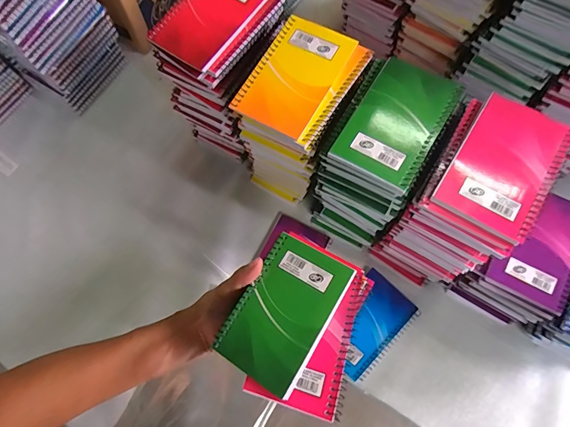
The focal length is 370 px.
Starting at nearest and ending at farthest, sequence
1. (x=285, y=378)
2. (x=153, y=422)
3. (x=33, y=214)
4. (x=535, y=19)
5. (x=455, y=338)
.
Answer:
(x=285, y=378) → (x=535, y=19) → (x=153, y=422) → (x=455, y=338) → (x=33, y=214)

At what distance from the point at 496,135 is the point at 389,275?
234 mm

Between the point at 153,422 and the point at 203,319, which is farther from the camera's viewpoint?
the point at 153,422

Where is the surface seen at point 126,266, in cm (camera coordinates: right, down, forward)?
(-23.4, 7.8, 52.3)

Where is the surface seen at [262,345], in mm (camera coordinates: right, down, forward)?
(-21, 119, 331)

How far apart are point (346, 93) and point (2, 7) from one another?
1.370 ft

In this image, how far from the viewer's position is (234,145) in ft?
1.759

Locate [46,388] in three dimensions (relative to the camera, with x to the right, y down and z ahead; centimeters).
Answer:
(-21.4, 15.8, 31.5)

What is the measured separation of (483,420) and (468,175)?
0.335m

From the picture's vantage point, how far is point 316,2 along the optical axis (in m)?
0.713

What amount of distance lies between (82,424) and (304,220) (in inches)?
15.89

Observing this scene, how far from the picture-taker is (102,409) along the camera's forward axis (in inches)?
18.15

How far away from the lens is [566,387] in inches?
19.69

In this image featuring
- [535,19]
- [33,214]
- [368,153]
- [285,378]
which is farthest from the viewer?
[33,214]

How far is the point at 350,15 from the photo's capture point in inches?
23.13

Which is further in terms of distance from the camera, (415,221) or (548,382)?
(548,382)

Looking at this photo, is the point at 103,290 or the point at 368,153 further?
the point at 103,290

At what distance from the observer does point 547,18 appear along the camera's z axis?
407 millimetres

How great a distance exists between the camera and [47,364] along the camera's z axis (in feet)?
1.077

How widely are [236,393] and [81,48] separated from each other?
54.7 centimetres

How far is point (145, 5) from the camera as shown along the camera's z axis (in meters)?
0.596

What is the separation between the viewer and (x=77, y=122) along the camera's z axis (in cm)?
60.2

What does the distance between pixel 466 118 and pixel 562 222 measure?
0.189m
